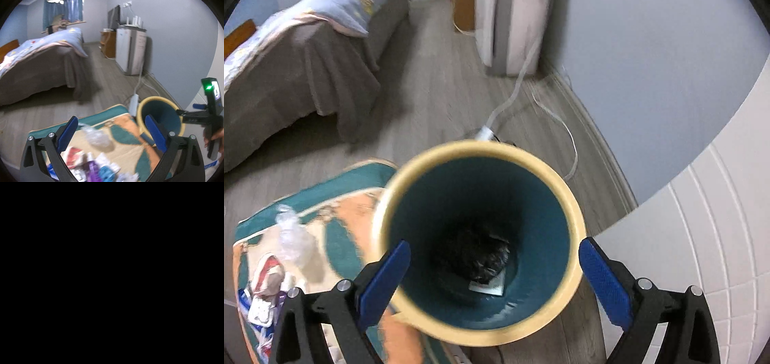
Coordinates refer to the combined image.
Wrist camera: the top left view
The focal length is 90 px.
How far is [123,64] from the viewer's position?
1020mm

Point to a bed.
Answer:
(39, 59)

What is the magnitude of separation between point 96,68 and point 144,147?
114.2cm

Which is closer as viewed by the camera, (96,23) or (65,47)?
(65,47)

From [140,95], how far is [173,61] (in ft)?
1.51

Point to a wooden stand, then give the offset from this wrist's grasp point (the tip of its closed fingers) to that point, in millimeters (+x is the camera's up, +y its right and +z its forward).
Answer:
(107, 42), offset (888, -72, 1159)

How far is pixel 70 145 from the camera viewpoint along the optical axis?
0.832 ft

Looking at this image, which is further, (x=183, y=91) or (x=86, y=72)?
(x=86, y=72)

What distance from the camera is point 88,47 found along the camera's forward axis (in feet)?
7.30

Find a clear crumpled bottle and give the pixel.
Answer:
(96, 137)

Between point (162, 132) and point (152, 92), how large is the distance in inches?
33.72

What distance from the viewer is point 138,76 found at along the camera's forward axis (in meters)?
1.06

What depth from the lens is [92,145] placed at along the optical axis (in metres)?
0.26

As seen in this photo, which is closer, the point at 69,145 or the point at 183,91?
the point at 69,145

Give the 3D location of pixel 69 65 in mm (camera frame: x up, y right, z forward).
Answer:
(195, -311, 545)

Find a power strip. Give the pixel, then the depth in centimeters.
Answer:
[133,103], 64.6 centimeters

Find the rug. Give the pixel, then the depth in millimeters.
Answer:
(126, 134), 296 millimeters

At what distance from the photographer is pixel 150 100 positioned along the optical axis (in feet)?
1.32

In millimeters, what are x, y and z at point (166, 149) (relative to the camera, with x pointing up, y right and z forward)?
(-50, 47, 51)

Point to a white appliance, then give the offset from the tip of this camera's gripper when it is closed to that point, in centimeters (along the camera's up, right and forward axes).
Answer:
(130, 49), offset (50.0, 19.6, 70.3)

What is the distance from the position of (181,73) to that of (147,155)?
2.213 ft

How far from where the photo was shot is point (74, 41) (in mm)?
568

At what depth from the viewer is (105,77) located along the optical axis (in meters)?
1.01
